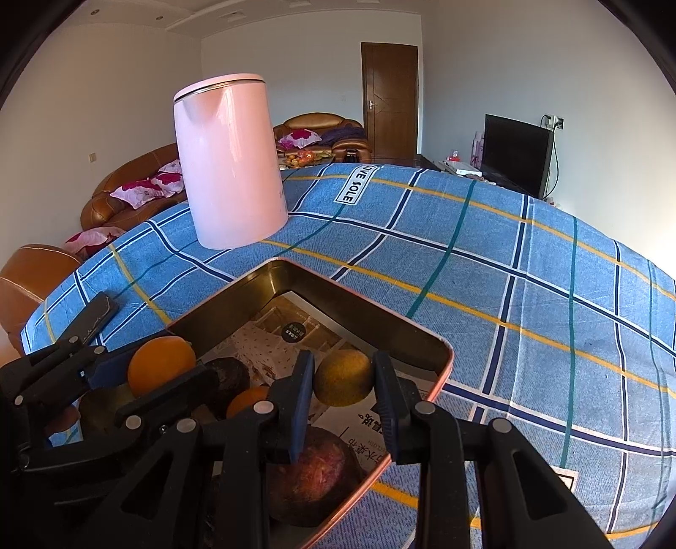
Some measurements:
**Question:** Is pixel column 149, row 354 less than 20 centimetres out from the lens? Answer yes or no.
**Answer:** Yes

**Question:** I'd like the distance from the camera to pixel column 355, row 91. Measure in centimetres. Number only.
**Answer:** 312.7

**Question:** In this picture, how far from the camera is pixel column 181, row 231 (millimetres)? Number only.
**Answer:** 341

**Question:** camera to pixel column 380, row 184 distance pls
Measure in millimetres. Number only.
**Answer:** 336

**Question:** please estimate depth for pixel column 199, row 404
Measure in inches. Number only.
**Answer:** 3.7

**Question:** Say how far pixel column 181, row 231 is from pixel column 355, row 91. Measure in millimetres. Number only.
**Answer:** 4098

